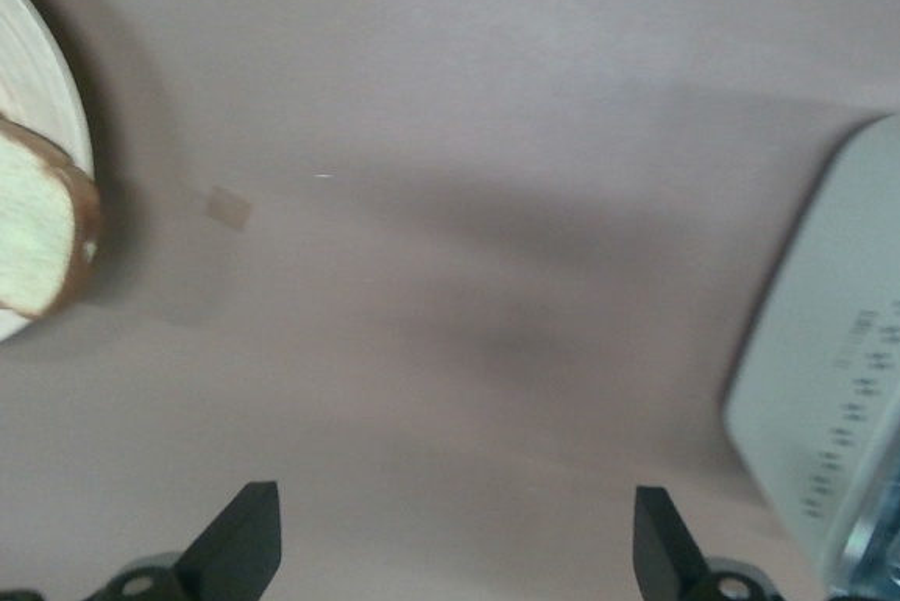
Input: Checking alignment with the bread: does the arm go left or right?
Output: left
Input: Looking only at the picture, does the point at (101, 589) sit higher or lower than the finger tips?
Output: lower
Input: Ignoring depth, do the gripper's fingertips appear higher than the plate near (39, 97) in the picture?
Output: no
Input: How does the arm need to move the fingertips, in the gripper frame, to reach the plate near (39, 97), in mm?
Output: 278 millimetres left, then 149 millimetres up, then 232 millimetres forward
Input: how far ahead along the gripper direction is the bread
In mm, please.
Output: 208 millimetres
